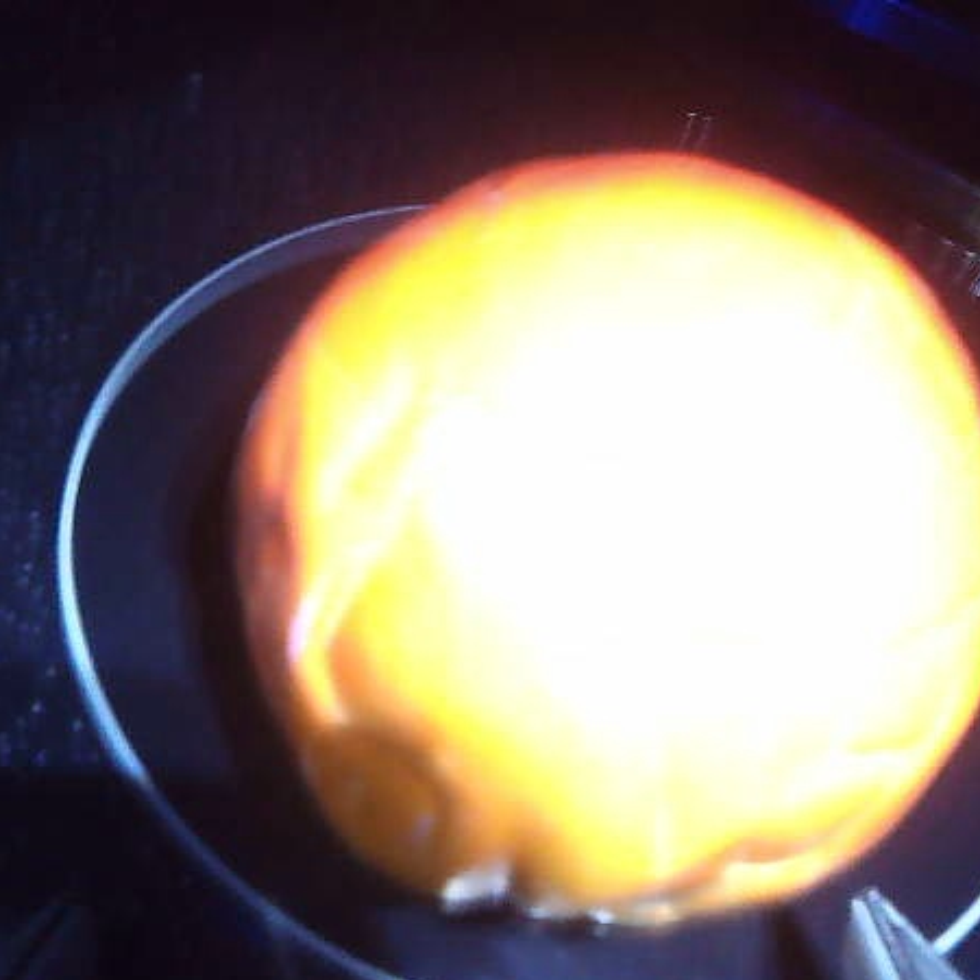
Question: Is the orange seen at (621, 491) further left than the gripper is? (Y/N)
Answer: N.

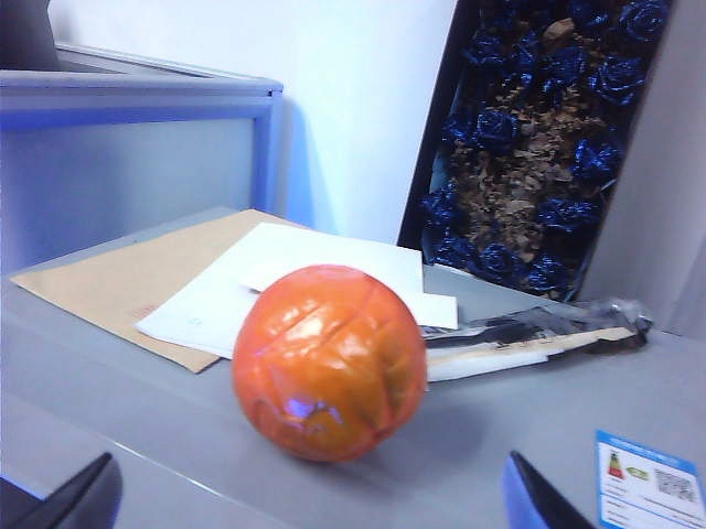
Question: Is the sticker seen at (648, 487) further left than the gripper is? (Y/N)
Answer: N.

